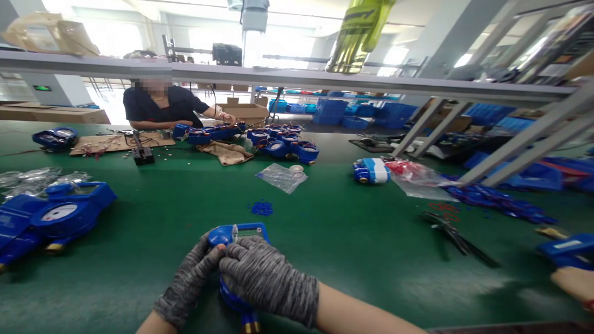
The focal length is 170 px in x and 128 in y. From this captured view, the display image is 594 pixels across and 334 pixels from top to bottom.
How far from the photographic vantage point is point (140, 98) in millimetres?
822

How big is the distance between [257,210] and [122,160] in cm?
71.3

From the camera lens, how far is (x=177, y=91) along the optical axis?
0.922 meters

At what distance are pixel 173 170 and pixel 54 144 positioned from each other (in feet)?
2.237

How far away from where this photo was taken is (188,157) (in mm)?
714

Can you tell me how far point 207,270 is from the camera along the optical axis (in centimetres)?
24.2

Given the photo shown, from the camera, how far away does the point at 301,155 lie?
831 mm

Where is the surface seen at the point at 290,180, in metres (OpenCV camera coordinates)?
(-0.029, 0.066, 0.673)

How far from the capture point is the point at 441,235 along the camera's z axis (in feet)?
2.143

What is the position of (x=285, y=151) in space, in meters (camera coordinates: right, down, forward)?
(-0.061, -0.098, 0.827)

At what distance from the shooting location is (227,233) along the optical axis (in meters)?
0.299

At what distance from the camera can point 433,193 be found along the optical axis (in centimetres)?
89.8

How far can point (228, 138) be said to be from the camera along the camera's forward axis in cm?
100.0

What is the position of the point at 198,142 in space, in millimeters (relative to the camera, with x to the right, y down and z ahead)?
(-523, -173, 795)
